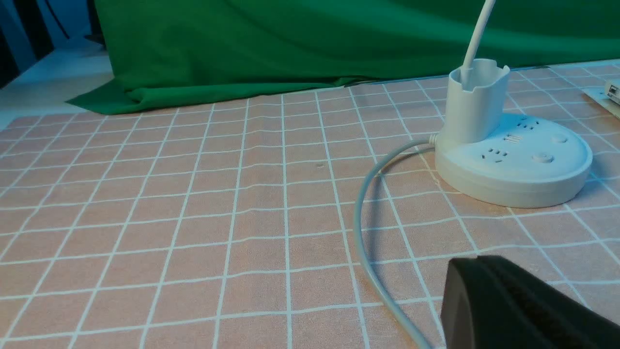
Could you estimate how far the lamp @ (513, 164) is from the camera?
36.9 cm

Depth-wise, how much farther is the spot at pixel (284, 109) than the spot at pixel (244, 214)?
18.8 cm

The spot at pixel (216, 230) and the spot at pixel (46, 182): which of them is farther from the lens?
the spot at pixel (46, 182)

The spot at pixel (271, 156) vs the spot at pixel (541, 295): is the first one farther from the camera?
yes

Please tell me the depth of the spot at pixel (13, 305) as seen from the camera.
32.1 cm

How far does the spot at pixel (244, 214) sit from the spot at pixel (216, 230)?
2.9 cm

